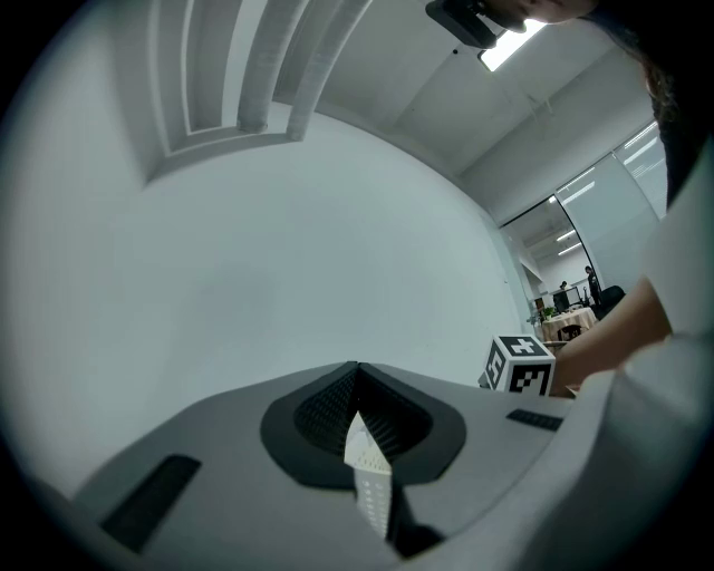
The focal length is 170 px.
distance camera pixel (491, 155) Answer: 1.960 m
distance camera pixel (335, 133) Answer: 0.832 m
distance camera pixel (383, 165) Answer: 0.904 m
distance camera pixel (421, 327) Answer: 0.576 m
